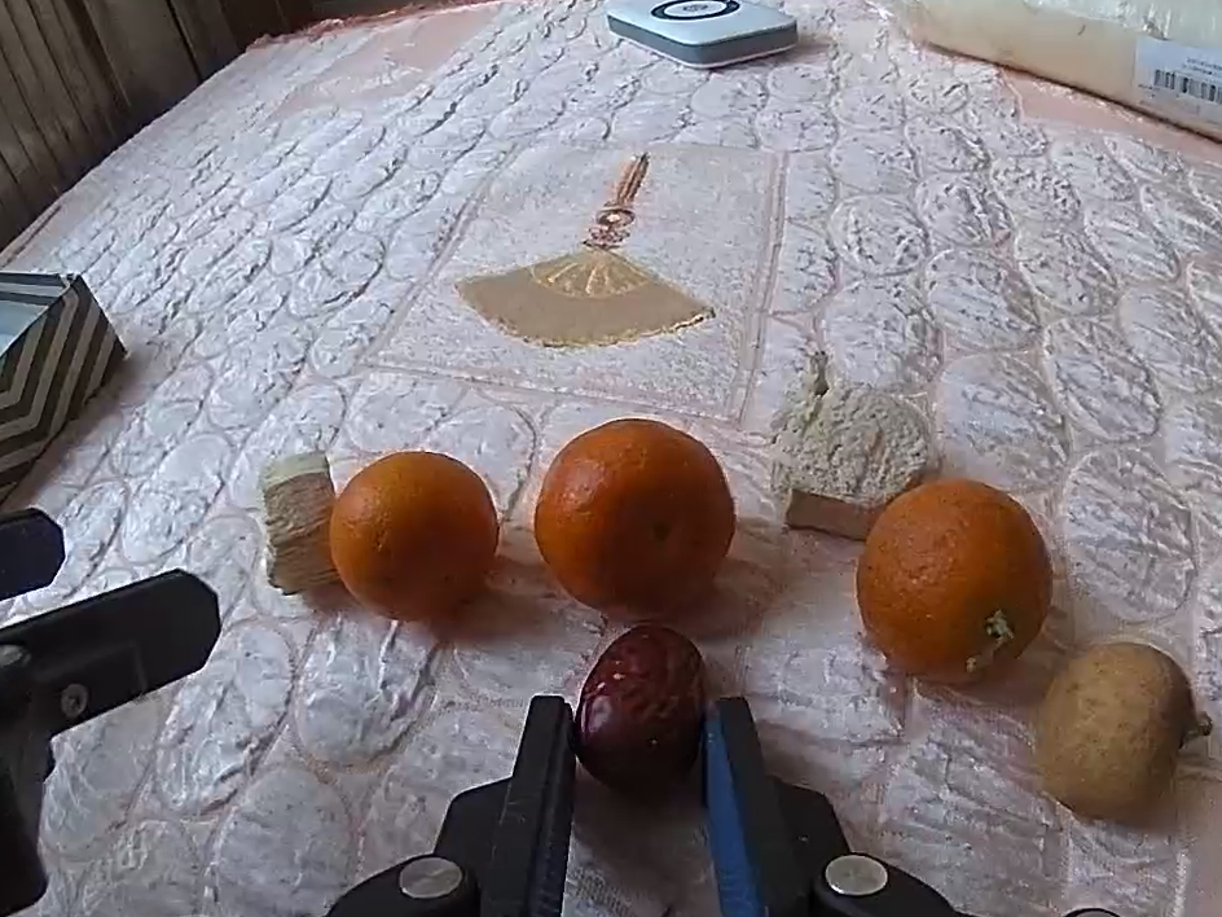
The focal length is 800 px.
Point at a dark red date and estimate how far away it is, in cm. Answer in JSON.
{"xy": [641, 698], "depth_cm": 11.8}
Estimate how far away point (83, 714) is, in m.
0.10
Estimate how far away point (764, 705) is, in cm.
13.0
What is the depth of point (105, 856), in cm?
12.8
